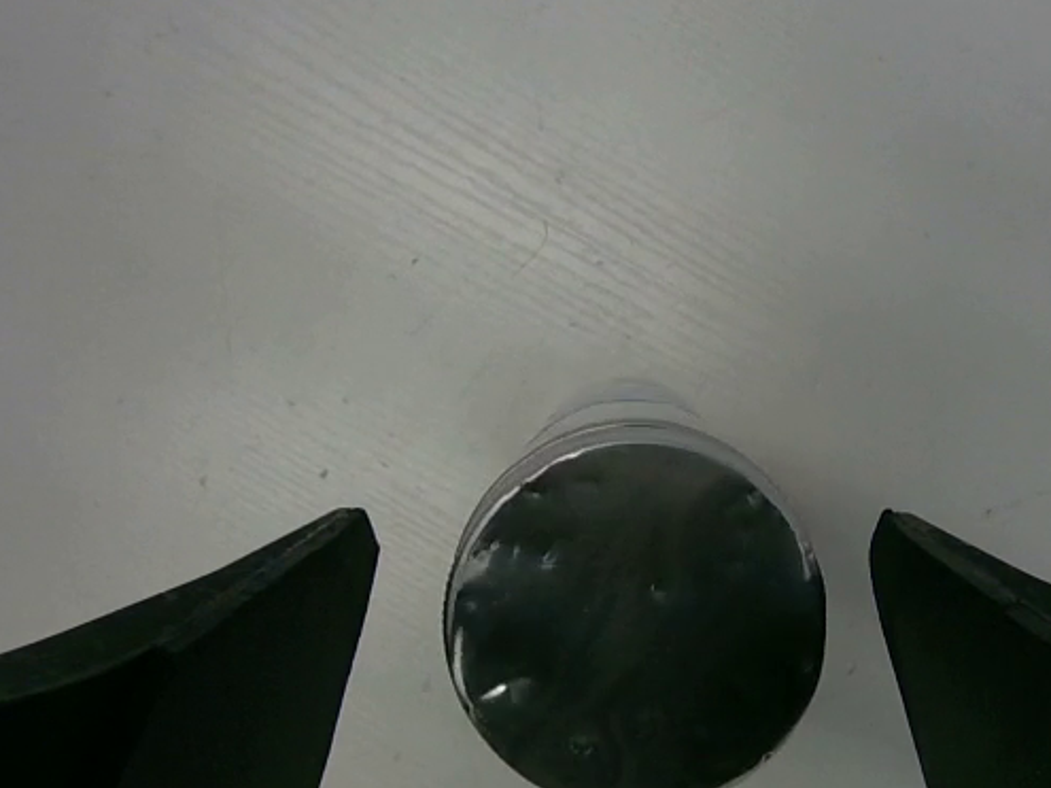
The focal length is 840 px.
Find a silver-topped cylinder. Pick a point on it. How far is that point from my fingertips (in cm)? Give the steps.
Where the fingertips would meet: at (617, 528), depth ≈ 14.9 cm
Silver-topped cylinder: at (638, 625), depth ≈ 11.9 cm
Ahead = object depth − fingertip depth = 11.9 − 14.9 = -3.0 cm
Right of the fingertips ≈ 0.3 cm
Down from the fingertips ≈ 1.0 cm
Total distance = √(ahead² + right² + down²) = √((-3.0)² + 0.3² + 1.0²) = 3.2 cm
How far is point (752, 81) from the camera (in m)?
0.259
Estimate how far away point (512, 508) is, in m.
0.119
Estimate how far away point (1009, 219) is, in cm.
26.2
